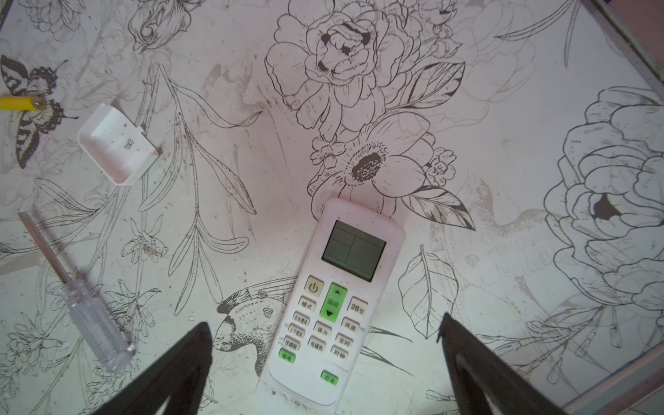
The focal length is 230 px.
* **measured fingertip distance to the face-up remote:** 5.9 cm.
